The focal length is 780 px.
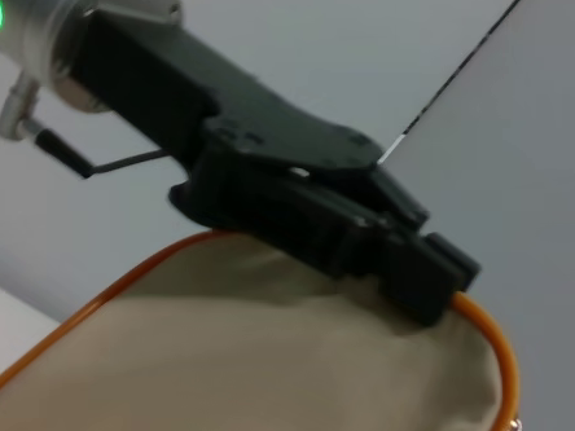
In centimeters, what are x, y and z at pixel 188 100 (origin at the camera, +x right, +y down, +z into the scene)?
(-2.7, -3.2, 21.7)

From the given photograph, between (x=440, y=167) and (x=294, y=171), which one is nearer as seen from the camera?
(x=294, y=171)

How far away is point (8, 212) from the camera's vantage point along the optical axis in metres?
0.66

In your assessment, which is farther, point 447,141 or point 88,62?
point 447,141

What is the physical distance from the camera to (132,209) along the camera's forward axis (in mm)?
700

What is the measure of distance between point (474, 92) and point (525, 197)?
0.14 m

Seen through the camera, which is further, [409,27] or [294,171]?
[409,27]

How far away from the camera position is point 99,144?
0.67 meters

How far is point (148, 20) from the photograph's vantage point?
253 millimetres

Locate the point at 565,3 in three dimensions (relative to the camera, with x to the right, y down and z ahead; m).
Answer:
(0.252, -0.193, 0.694)

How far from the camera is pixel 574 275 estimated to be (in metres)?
0.57

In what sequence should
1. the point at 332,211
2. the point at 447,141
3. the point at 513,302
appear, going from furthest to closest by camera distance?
the point at 447,141 → the point at 513,302 → the point at 332,211

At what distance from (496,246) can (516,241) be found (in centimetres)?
1.7

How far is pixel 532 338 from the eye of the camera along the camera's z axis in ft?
1.86

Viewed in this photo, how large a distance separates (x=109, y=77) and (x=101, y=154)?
1.481 feet

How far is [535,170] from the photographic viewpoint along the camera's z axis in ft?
2.09

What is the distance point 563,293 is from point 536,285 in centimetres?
2.3

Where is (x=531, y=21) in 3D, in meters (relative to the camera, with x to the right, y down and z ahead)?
(0.226, -0.180, 0.711)

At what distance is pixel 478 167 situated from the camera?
68.0 centimetres

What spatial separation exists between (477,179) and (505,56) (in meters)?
0.13

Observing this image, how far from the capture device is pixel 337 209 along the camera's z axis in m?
0.20

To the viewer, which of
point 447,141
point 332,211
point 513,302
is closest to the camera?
point 332,211

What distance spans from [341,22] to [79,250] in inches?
12.07
